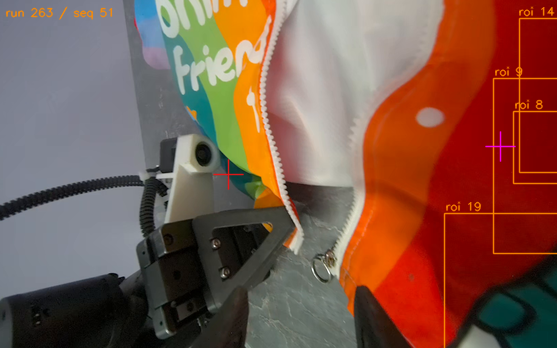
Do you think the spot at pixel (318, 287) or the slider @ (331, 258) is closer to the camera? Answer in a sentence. The slider @ (331, 258) is nearer the lens.
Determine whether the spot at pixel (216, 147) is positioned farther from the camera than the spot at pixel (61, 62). no
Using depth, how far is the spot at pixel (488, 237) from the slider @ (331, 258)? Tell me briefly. About 0.101 m, straight-line.
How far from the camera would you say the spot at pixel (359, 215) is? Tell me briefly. 0.133 m, roughly.
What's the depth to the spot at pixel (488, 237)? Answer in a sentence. The camera is 0.076 m from the spot at pixel (488, 237).
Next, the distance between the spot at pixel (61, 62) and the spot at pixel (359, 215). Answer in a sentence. My estimate is 0.615 m.
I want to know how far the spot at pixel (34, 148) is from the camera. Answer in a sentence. The depth is 0.475 m.
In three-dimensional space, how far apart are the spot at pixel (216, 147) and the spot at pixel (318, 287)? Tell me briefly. approx 0.150 m
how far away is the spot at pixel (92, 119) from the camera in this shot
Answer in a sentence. Its depth is about 0.515 m.
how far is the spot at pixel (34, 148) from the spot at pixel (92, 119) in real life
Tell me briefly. Roughly 0.101 m in a straight line.
